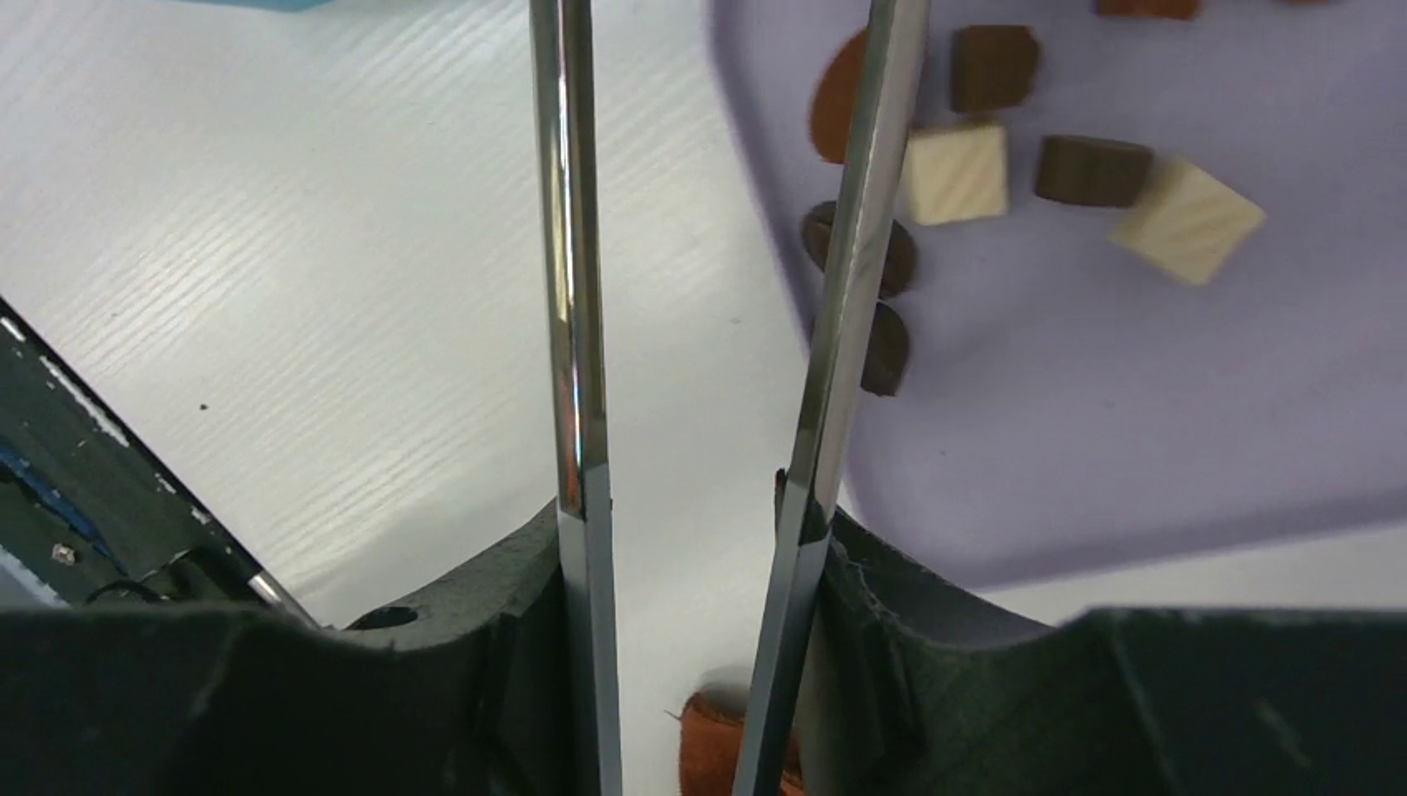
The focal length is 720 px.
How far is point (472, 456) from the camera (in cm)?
27.9
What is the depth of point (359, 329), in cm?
26.3
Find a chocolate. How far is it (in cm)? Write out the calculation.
Position in the image: (1092, 173)
Edge pixels: (1089, 206), (1097, 137)
Span in pixels = sqrt((1097 - 1089)**2 + (206 - 137)**2) = 69 px
True span ~ 1.7 cm
Distance = focal length * true span / span in pixels = 720 * 1.7 / 69 = 17.7 cm
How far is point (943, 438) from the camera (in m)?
0.237
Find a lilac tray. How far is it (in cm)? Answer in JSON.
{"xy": [1130, 418], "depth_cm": 22.3}
